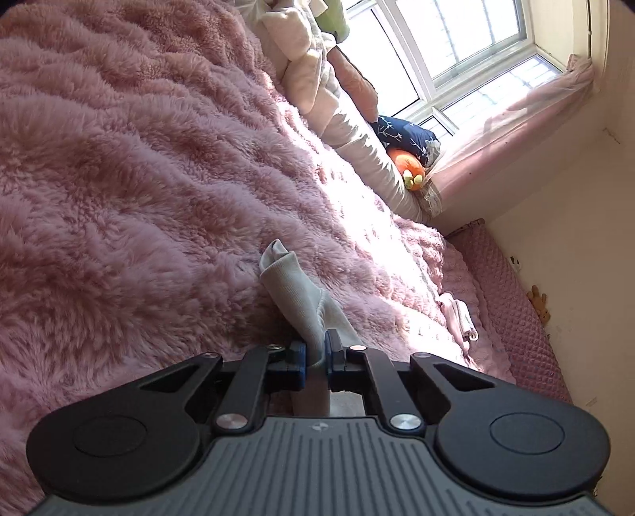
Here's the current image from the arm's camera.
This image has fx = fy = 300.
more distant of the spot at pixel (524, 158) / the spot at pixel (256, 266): The spot at pixel (524, 158)
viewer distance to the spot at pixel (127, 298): 112 mm
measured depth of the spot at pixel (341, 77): 1087 mm
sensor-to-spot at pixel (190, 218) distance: 176 mm
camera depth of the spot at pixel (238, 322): 172 mm
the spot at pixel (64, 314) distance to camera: 84 mm
